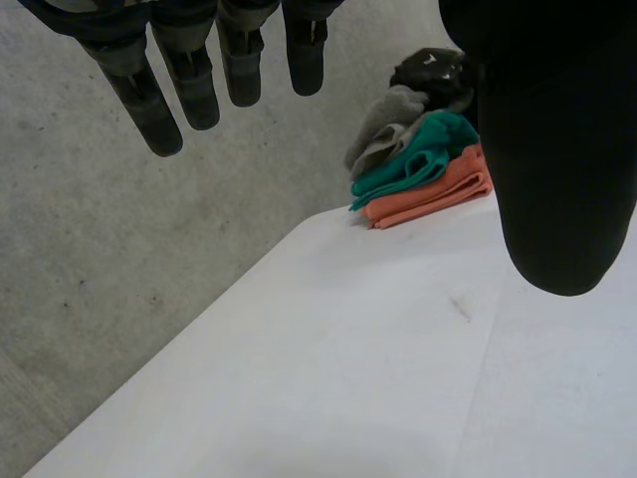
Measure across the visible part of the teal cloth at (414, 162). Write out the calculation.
Physical size ≈ 18.0 cm
Opposite edges: (377, 197), (464, 118)
Size in the image = √((464 - 377)² + (197 - 118)²) = 118 px
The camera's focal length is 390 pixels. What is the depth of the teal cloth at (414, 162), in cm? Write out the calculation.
Depth = focal length × physical size / size in the image = 390 × 18.0 / 118 = 59.5 cm
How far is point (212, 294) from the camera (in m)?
0.761
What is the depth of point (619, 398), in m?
0.236
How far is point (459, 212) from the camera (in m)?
0.575
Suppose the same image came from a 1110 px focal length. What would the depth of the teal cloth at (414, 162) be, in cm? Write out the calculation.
Depth = focal length × physical size / size in the image = 1110 × 18.0 / 118 = 169.3 cm
